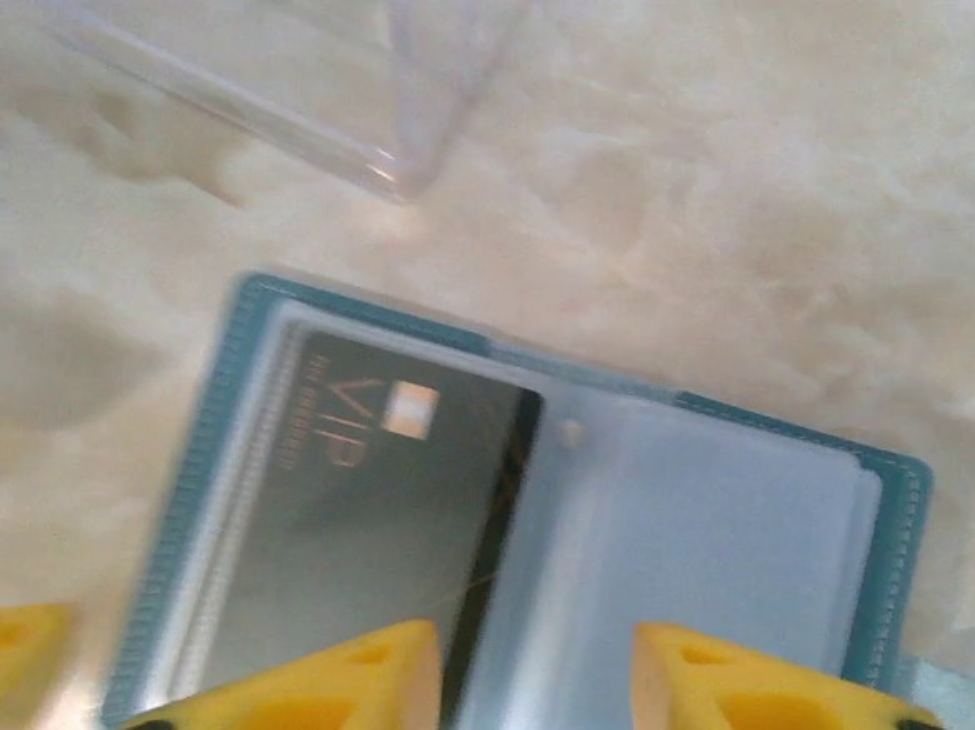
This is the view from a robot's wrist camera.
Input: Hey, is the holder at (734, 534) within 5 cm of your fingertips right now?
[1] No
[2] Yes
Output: 1
